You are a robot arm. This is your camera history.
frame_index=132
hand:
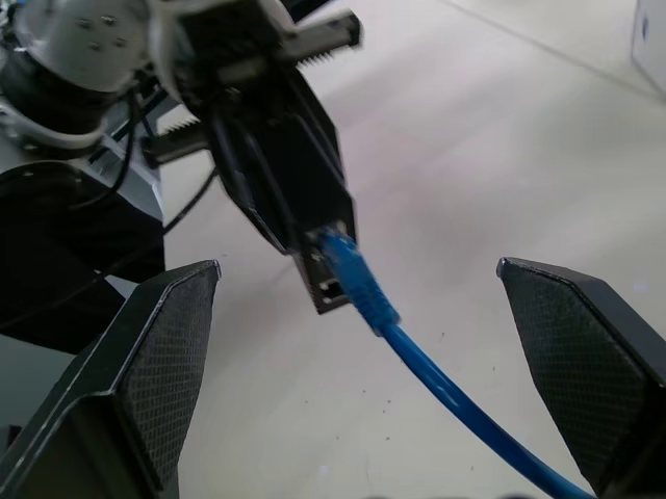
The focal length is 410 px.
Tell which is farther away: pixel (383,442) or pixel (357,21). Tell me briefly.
Probably pixel (383,442).
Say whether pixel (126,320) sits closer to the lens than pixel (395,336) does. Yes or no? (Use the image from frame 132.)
yes
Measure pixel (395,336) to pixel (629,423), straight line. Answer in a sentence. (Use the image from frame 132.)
I get 43 mm.
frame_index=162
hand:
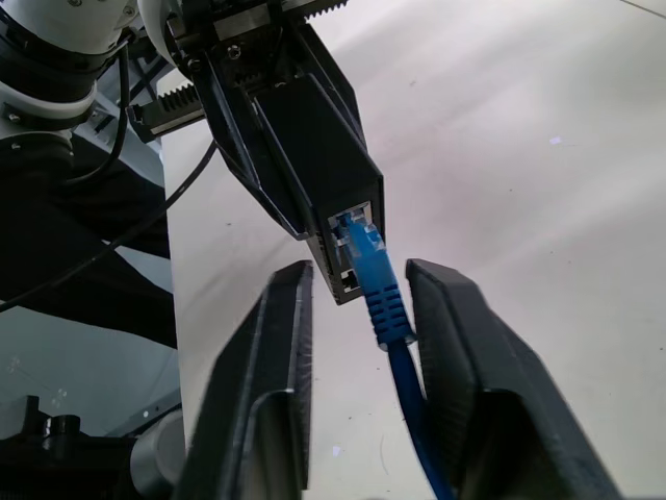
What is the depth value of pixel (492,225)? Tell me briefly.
213 mm or so.
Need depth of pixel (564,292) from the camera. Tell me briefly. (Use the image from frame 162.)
Depth: 181 mm.
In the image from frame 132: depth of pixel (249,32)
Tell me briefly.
Around 146 mm.
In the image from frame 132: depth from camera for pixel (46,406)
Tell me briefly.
56 mm or so.
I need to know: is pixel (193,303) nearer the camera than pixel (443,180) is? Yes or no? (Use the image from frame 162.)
no
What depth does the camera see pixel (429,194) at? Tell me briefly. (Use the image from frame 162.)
Close to 242 mm.
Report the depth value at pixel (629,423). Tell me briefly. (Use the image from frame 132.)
Roughly 60 mm from the viewpoint.
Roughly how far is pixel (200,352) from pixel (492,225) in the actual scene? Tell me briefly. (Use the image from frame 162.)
roughly 199 mm
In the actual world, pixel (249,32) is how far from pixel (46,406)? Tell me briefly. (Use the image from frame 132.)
Roughly 135 mm.
